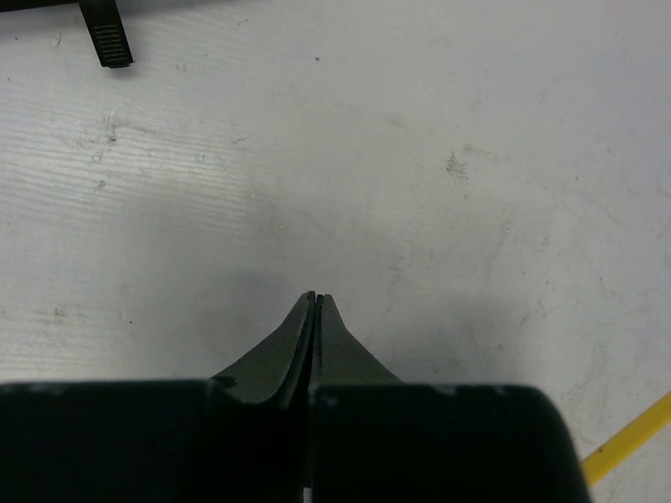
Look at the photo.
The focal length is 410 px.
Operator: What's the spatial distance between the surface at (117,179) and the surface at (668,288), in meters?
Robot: 0.425 meters
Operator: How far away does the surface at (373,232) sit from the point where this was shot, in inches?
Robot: 9.6 inches
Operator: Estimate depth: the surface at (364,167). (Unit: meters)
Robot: 0.237 meters
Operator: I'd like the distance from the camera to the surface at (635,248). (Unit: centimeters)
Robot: 33.0 centimeters
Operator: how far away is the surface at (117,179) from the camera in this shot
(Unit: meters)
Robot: 0.193 meters
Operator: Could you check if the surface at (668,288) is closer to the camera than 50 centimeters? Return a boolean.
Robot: true
